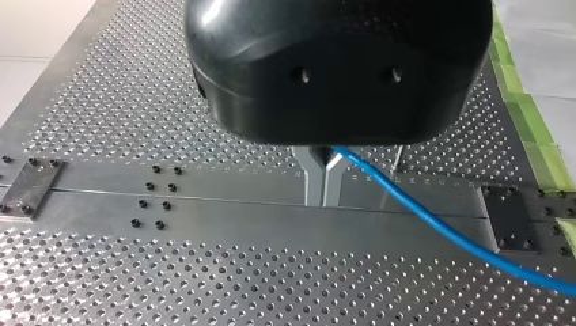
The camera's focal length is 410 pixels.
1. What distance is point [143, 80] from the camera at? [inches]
27.7 inches
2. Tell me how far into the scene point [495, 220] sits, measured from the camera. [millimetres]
528 millimetres
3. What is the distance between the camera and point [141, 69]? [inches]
28.5 inches
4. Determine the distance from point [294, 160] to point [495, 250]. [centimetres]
28.3 centimetres
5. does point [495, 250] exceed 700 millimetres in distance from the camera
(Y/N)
N
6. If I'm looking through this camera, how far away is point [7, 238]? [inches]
19.7 inches
